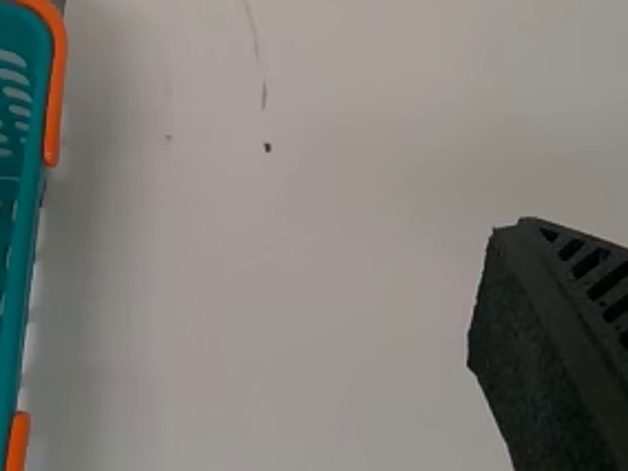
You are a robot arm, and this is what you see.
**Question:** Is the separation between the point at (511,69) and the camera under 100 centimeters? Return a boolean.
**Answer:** True

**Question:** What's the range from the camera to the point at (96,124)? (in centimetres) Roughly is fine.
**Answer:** It's roughly 49 centimeters from the lens.

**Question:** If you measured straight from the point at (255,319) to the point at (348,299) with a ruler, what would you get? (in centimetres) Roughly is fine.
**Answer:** 5 centimeters or so.

